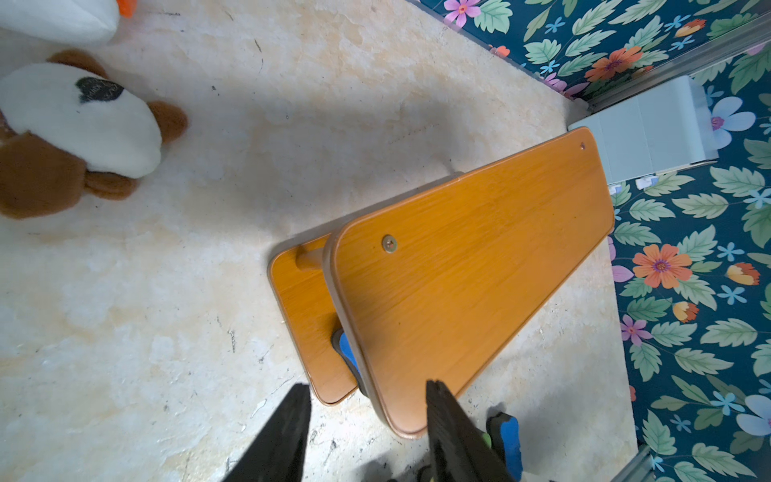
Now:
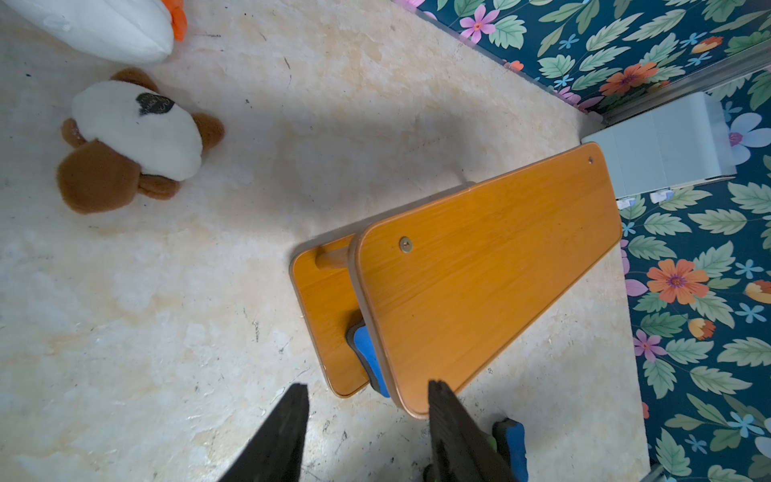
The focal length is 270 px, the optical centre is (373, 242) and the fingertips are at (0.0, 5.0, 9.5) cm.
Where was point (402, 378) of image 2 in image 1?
[389, 395]
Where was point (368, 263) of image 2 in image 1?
[346, 267]
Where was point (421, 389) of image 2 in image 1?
[411, 405]
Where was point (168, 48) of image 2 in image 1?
[112, 24]
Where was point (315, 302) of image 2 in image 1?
[296, 305]
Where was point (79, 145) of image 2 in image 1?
[7, 139]
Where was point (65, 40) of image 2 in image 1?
out of view
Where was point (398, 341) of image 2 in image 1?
[383, 354]
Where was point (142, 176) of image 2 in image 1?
[89, 174]
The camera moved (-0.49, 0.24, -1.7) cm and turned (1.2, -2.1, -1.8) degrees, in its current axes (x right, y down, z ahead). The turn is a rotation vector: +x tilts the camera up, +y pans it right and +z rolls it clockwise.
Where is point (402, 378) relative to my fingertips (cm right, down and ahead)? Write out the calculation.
Match in image 1: (389, 395)
Lens distortion: small
Corrected for the turn = (389, 395) rotated by (-1.2, 2.1, 1.8) degrees = (394, 404)
Shift in y = 404 - 378 = 26 px
Pixels from centre = 404 - 242 = 162 px
Depth = (focal length * move down - pixels from centre * move ahead) / shift = (270 * 0.24 - 162 * (-1.7)) / 26 = (64.8 - (-275.4)) / 26 = 340.2 / 26 = 13.1 cm
Right of the camera ~ 1.4 cm
Down from the camera ~ 6.2 cm
From the fingertips = (right, down, depth) - fingertips = (1.4, 6.2, 13.1) - (0.0, 5.0, 9.5) = (1.4, 1.2, 3.6) cm
Between the fingers? no
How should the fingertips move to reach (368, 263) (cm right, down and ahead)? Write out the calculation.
Match in image 1: (346, 267)
Lens distortion: small
Corrected for the turn = (346, 267) rotated by (-1.2, 2.1, 1.8) degrees = (355, 272)
Shift in x = 355 - 368 = -13 px
Pixels from centre = 355 - 373 = -18 px
Depth = (focal length * move right - pixels from centre * move ahead) / shift = (270 * (-0.49) - (-18) * (-1.7)) / (-13) = (-132.3 - 30.6) / (-13) = -162.9 / (-13) = 12.5 cm
Right of the camera = (x - centre x) * depth / focal length = (368 - 373) * 12.5 / 270 = -0.2 cm
Down from the camera = (y - centre y) * depth / focal length = (263 - 242) * 12.5 / 270 = 1.0 cm
From the fingertips = (right, down, depth) - fingertips = (-0.2, 1.0, 12.5) - (0.0, 5.0, 9.5) = (-0.2, -4.0, 3.0) cm
Between the fingers? no
